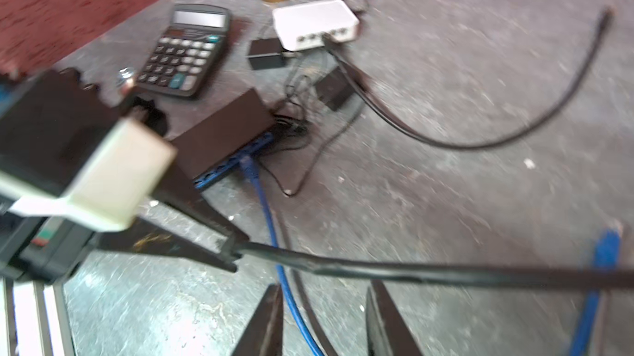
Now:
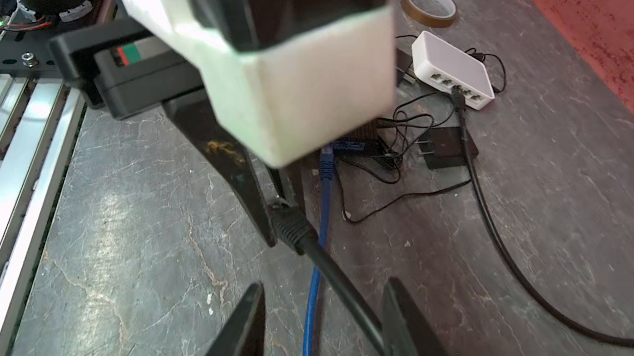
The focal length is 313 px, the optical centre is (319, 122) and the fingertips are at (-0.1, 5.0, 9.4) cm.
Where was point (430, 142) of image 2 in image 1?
[320, 93]
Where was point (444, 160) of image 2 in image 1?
[339, 97]
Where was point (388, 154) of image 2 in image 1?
[295, 125]
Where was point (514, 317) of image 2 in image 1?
[441, 172]
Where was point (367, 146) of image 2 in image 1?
[274, 133]
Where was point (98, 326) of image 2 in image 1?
out of view
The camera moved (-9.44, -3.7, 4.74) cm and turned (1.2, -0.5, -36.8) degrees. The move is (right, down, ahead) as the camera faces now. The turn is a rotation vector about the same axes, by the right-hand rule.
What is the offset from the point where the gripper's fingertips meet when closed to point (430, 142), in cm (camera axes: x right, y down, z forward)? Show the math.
Same point in image 1: (320, 93)
Lens distortion: small
Corrected for the turn = (320, 93) rotated by (-1.2, 0.5, 36.8) degrees = (338, 106)
Parallax in x = 338 − 430 = -92 px
Pixels from centre = 338 − 319 = 19 px
Depth = (focal length × move right − pixels from centre × move ahead) / parallax = (313 × (-9.44) − 19 × 4.74) / (-92) = (-2954.72 − 90.06) / (-92) = -3044.78 / (-92) = 33.1 cm
Right of the camera ≈ 11.7 cm
Down from the camera ≈ 1.9 cm
Offset = (right, down, depth) − fingertips = (11.7, 1.9, 33.1) − (-0.1, 5.0, 9.4) = (11.8, -3.1, 23.7) cm
Would closing now pinch that exact spot? no
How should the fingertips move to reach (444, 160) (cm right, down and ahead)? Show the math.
Same point in image 1: (339, 97)
Lens distortion: small
Corrected for the turn = (339, 97) rotated by (-1.2, 0.5, 36.8) degrees = (350, 121)
Parallax in x = 350 − 444 = -94 px
Pixels from centre = 350 − 319 = 31 px
Depth = (focal length × move right − pixels from centre × move ahead) / parallax = (313 × (-9.44) − 31 × 4.74) / (-94) = (-2954.72 − 146.94) / (-94) = -3101.66 / (-94) = 33.0 cm
Right of the camera ≈ 13.2 cm
Down from the camera ≈ 3.7 cm
Offset = (right, down, depth) − fingertips = (13.2, 3.7, 33.0) − (-0.1, 5.0, 9.4) = (13.3, -1.3, 23.6) cm
Would closing now pinch that exact spot? no
